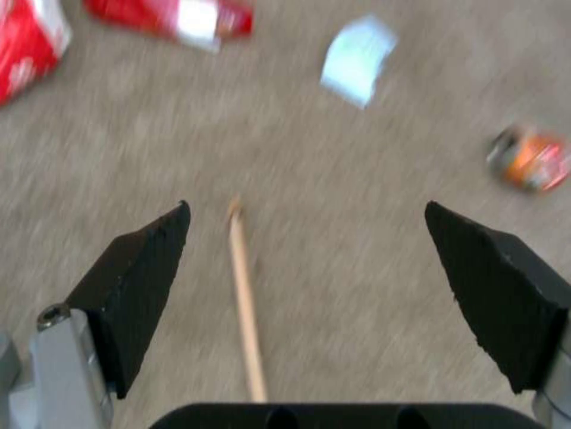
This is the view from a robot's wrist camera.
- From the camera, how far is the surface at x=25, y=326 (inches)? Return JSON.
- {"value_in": 11.3}
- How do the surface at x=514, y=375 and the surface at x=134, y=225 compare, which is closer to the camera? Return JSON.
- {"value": "surface at x=514, y=375"}
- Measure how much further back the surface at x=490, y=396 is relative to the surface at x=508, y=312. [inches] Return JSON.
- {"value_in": 12.1}
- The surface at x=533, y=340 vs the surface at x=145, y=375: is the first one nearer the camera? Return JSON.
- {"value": true}
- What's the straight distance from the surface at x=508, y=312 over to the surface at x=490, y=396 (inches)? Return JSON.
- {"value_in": 16.1}
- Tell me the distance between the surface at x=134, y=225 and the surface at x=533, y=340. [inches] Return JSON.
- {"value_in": 14.2}
